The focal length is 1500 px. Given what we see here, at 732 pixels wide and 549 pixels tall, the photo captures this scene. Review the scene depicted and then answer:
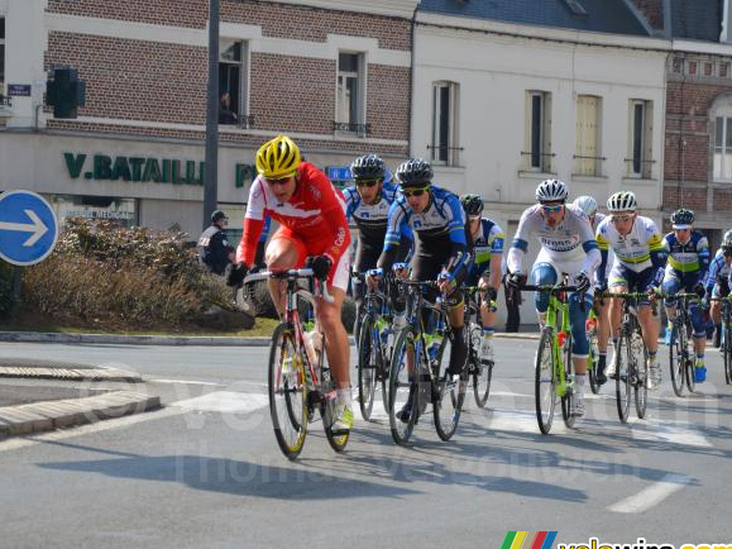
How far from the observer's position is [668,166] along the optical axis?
42048 millimetres

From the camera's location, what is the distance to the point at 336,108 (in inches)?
1407

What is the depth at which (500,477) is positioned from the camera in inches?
349

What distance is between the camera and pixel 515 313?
1295 inches

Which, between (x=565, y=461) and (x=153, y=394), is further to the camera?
(x=153, y=394)

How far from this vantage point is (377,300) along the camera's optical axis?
1084 cm

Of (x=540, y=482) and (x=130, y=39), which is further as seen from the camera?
(x=130, y=39)

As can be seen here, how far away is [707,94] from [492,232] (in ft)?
97.8

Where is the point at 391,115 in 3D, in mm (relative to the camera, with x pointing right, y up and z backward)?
(613, 3846, -36397)

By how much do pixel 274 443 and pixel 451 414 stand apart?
1502 millimetres

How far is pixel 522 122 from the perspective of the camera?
128ft

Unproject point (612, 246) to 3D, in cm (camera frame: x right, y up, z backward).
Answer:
(236, 27, -1434)

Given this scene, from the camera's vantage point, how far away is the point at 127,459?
8812mm

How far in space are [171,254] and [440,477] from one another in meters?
16.3

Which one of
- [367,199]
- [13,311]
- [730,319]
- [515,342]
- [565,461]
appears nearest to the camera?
[565,461]

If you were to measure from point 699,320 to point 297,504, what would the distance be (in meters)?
9.79

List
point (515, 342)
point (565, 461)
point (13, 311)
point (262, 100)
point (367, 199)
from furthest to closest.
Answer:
1. point (262, 100)
2. point (515, 342)
3. point (13, 311)
4. point (367, 199)
5. point (565, 461)

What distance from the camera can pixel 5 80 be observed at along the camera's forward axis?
31.1 m

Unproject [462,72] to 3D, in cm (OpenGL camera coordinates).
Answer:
(241, 506, -3766)

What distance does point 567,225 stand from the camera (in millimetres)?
12236

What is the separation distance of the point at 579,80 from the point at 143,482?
109ft

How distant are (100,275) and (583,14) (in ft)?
71.4

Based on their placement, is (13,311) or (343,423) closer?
(343,423)
